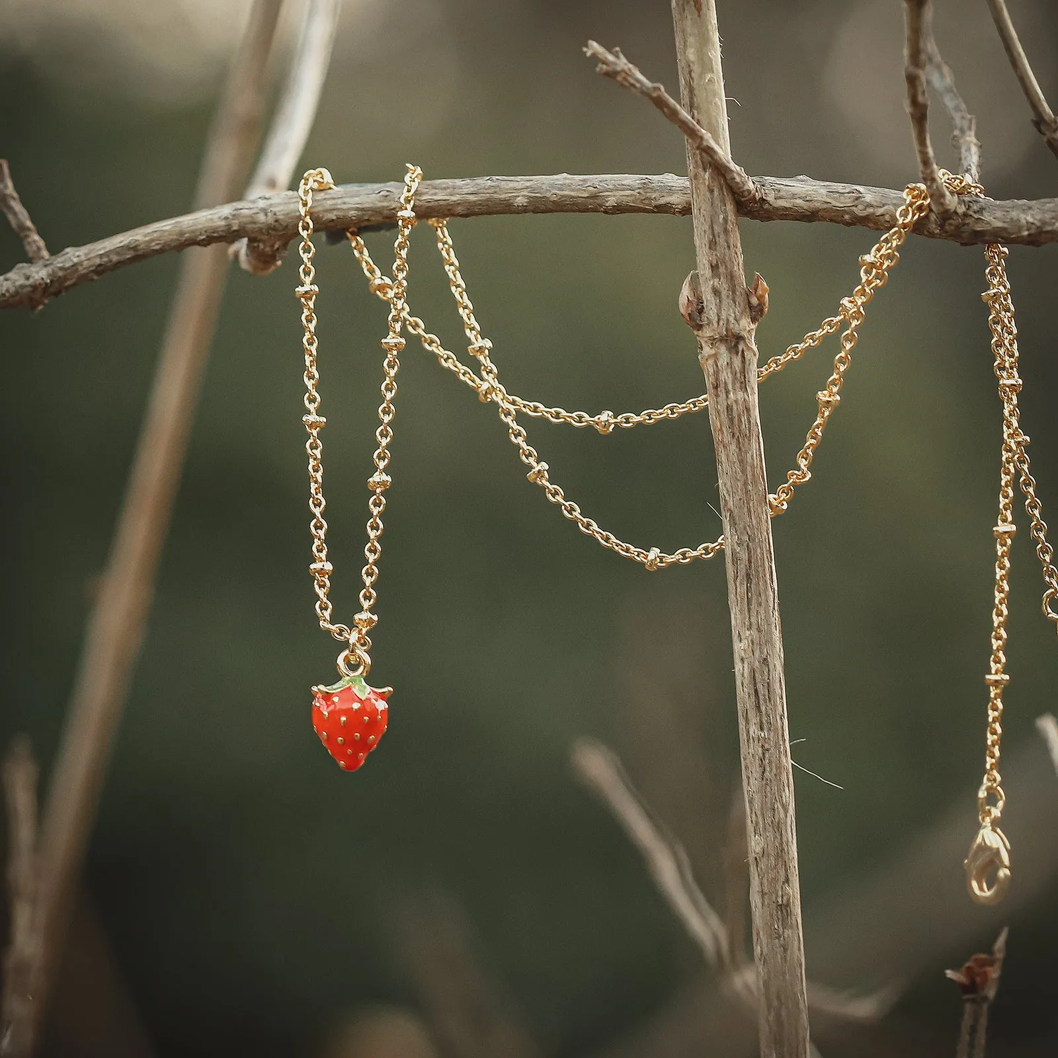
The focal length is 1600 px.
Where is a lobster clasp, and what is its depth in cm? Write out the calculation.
Position in the image: (986, 863)
Edges: (985, 902), (990, 823)
Size in the image = √((990 - 985)² + (902 - 823)²) = 79 px
True size ≈ 1.0 cm
Distance = focal length × true size / size in the image = 1600 × 1.0 / 79 = 20.3 cm
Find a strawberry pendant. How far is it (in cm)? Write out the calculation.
Position in the image: (350, 719)
Edges: (346, 770), (352, 676)
Size in the image = √((352 - 346)² + (770 - 676)²) = 94 px
True size ≈ 1.3 cm
Distance = focal length × true size / size in the image = 1600 × 1.3 / 94 = 22.1 cm
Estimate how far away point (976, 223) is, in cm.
20.0
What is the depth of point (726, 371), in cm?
19.6
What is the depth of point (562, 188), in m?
0.206
